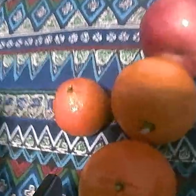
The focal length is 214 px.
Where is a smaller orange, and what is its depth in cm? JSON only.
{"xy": [81, 106], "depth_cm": 15.3}
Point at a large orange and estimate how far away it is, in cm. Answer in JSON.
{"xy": [154, 100], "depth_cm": 13.3}
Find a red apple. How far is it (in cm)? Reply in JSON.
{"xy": [183, 33], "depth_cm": 13.0}
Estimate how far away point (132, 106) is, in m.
0.14
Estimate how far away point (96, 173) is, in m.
0.13
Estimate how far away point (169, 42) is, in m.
0.14
